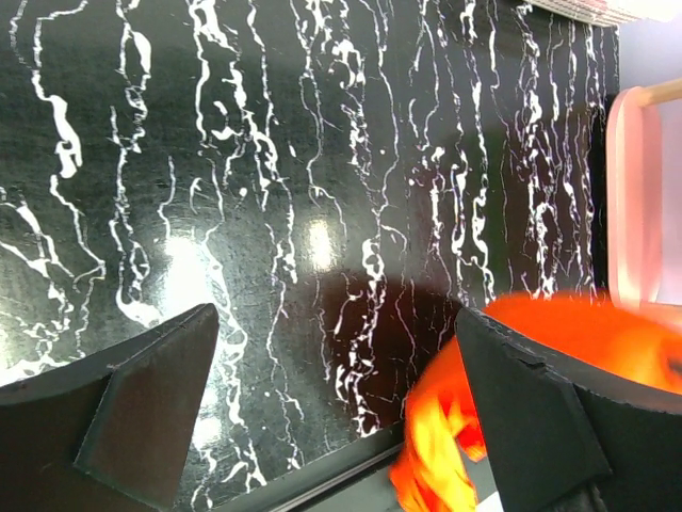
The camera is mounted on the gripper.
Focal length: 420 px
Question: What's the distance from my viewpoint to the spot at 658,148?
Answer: 733 mm

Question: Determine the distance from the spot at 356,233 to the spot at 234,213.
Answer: 124 mm

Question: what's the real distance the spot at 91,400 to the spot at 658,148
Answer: 924 mm

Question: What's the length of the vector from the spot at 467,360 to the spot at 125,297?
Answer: 254 mm

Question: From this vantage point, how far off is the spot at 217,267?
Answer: 334 mm

